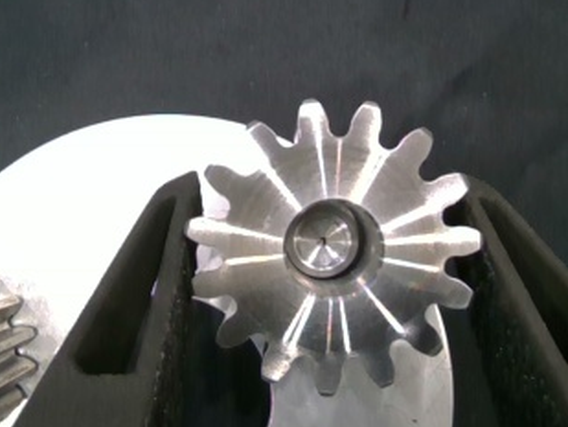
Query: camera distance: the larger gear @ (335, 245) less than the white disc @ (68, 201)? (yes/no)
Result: Yes
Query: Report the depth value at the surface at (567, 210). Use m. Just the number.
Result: 0.15
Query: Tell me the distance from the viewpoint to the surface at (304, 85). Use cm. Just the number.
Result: 15
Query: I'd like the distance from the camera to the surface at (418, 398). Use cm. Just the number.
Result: 14
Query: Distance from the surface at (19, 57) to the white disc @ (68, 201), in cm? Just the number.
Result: 4
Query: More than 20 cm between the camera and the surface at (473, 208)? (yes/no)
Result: No
